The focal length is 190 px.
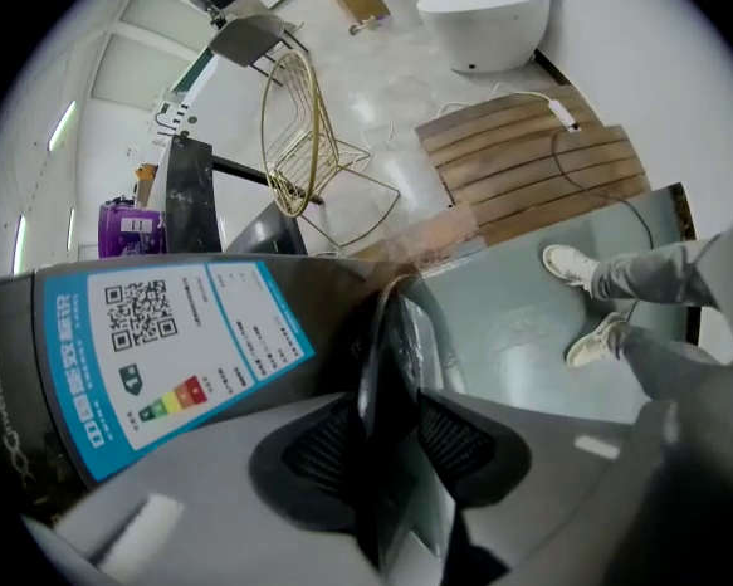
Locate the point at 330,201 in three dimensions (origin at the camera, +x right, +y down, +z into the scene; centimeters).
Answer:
(-22.5, -54.9, 108.1)

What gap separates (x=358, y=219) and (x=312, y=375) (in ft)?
3.35

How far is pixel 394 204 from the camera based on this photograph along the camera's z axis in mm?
930

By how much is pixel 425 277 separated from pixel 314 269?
0.55m

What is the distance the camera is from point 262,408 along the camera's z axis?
7.0cm

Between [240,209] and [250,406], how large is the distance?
199.3 cm

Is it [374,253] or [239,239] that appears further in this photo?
[239,239]

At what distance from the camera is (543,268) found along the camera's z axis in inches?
18.37

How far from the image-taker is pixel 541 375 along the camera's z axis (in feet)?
1.63

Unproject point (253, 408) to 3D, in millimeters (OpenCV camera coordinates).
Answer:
(-48, 48, 67)

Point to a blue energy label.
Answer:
(166,346)

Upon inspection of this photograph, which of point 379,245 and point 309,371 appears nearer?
point 309,371

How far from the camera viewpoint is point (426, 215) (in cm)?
86.7

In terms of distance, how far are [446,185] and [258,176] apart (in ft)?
2.53

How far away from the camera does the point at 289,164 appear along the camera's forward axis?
118.1cm

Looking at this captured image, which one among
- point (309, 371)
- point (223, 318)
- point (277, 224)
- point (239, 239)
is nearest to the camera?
point (223, 318)

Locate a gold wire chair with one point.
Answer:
(309,145)

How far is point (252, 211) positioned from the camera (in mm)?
1448

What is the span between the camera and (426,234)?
616 millimetres
